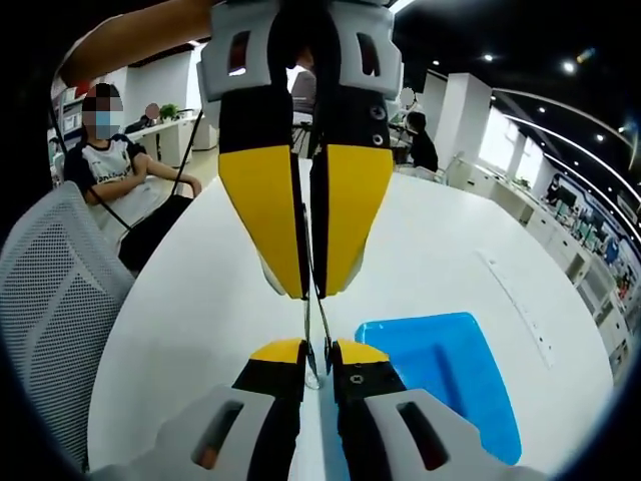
Query: The surface at column 415, row 180 — depth? Answer in centimetres.
Result: 67.5 cm
Query: When you look at this photo, can you tell me which of the two, the container at column 441, row 377 or the surface at column 182, row 144, is positioned farther away from the camera that took it?
Result: the surface at column 182, row 144
Query: is the surface at column 177, row 285 nearer to camera compared to the surface at column 145, row 210
Result: yes
